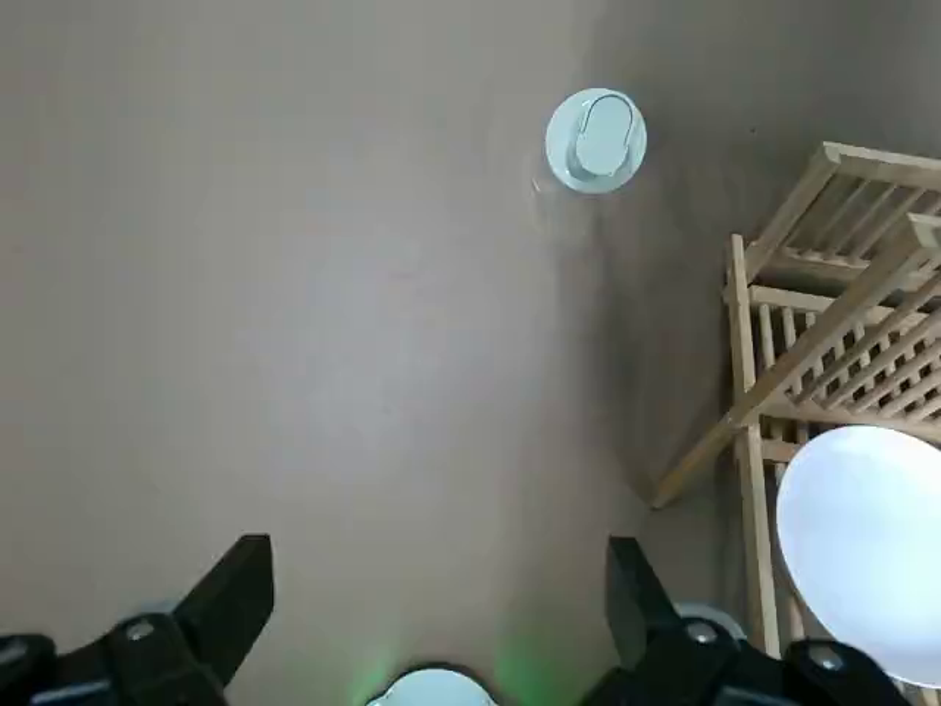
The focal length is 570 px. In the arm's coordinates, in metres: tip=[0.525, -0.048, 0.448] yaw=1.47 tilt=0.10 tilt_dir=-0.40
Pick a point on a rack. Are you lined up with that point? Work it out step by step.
Rack: at (824, 337)
Where the gripper would land: (485, 313)
Gap right in the image ~ 0.229 m
Gap up in the image ~ 0.016 m, ignoring height (the point only appears below the landing spot because of the viewpoint)
Image right, in the arm's axes = (cos(yaw), sin(yaw)) = (cos(1.47), sin(1.47)) = (0.101, 0.995)
Image up, in the arm's axes = (-sin(yaw), cos(yaw)) = (-0.995, 0.101)
Move = gap right * image right + gap up * image up = 0.229 * (0.101, 0.995) + 0.016 * (-0.995, 0.101) = (0.007, 0.229) m
New position = tip + move = (0.525, -0.048) + (0.007, 0.229) = (0.532, 0.181) m
Length of the move = sqrt(0.007**2 + 0.229**2) = 0.229 m
Lined up (within 0.02 m)? 0.229 >= 0.02, so no
